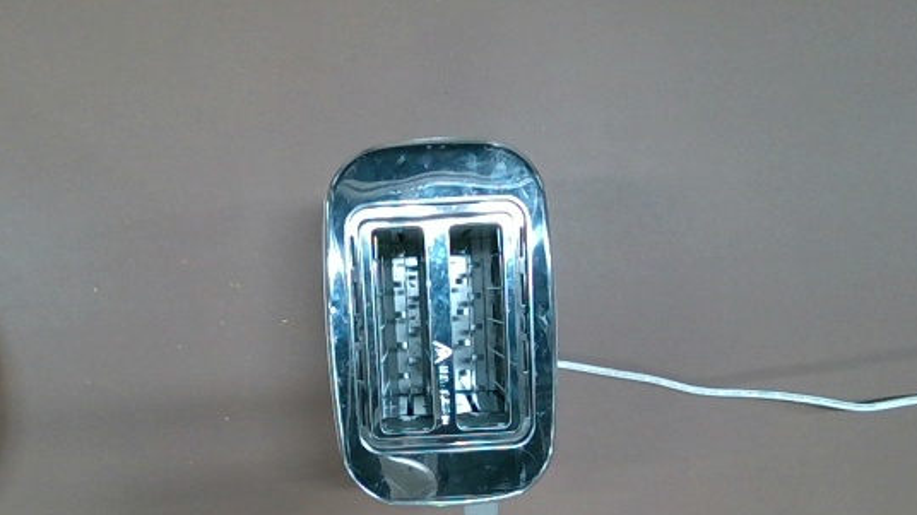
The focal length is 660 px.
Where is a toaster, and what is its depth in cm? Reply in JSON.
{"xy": [440, 319], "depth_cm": 45.2}
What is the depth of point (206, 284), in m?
0.62
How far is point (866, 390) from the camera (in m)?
0.63
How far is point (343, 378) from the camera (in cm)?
44.9
